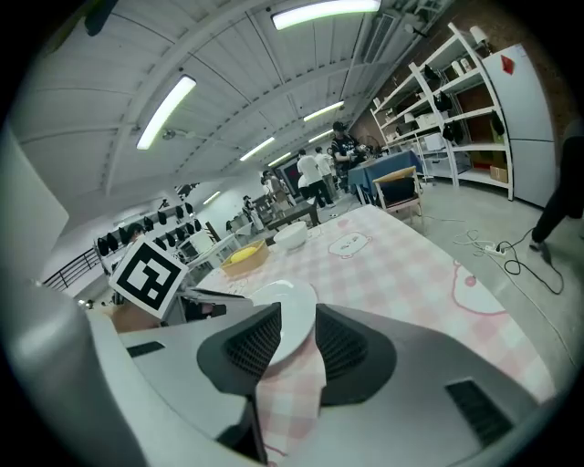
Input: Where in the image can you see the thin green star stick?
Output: I don't see a thin green star stick.
